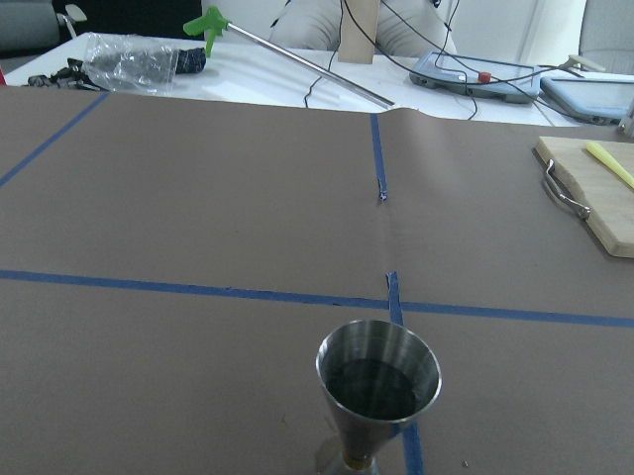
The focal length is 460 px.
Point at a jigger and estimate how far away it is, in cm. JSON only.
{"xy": [377, 370], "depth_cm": 20.5}
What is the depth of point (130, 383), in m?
0.300
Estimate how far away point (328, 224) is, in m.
0.455
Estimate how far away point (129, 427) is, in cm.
27.5
